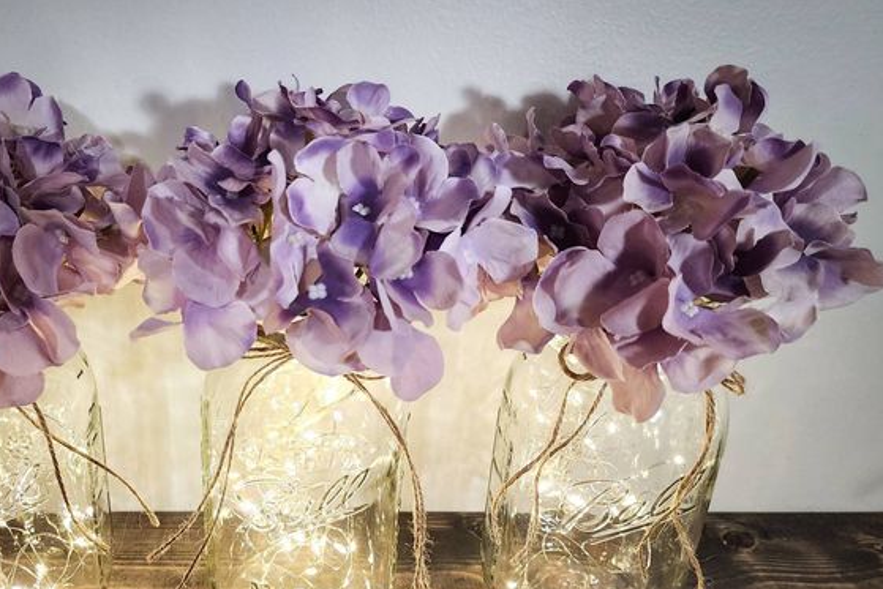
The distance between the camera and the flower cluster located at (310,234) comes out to 18 in.
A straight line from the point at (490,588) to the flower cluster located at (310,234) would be 8 in long.
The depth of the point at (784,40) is 22 in.
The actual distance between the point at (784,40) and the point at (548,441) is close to 8 in.
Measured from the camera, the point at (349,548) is 23 in away.
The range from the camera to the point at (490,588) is 24 in.
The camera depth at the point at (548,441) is 22 in.
